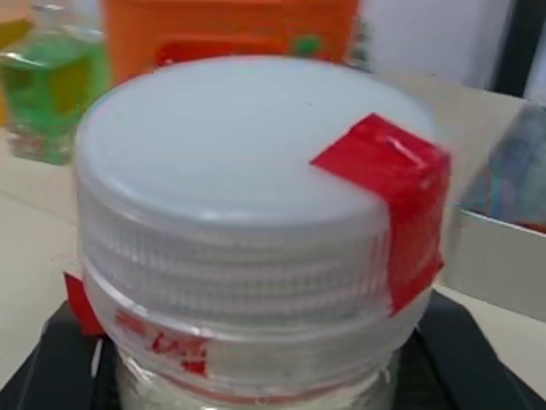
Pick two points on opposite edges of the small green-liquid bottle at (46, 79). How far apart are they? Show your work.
True size ≈ 11.3 cm
Endpoints: (14, 152), (71, 23)
Apparent size = √((71 − 14)² + (152 − 23)²) = 141 px
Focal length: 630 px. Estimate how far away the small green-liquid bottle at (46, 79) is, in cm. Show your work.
Distance from the camera = focal length × true size / apparent size = 630 × 11.3 / 141 = 50.5 cm
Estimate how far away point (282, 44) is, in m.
0.374
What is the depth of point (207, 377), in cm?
6.1
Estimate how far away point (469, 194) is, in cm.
36.5
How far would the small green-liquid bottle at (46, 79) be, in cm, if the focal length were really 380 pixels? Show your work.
Distance from the camera = focal length × true size / apparent size = 380 × 11.3 / 141 = 30.5 cm
